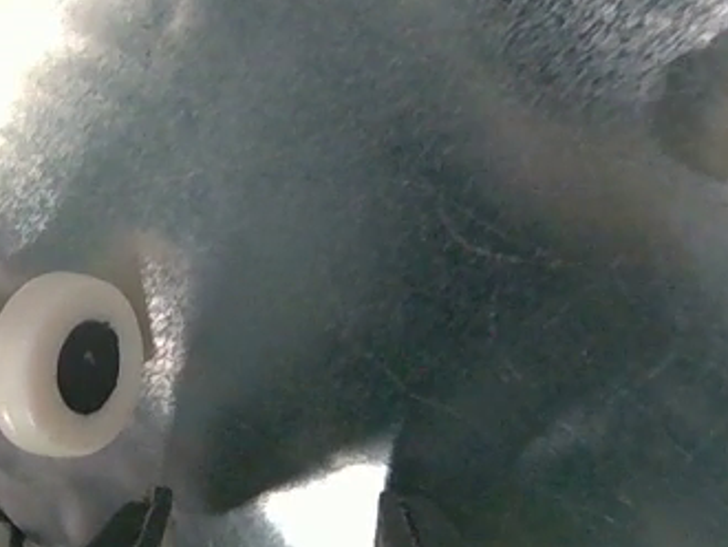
[request] Guess how far the point at (457, 87) is from the lens.
[reply] 0.086 metres
[request] How much distance separates the camera from the point at (490, 217)?
[reply] 0.088 metres
[request] What's the camera depth reading for the point at (391, 393)?
[reply] 0.096 metres
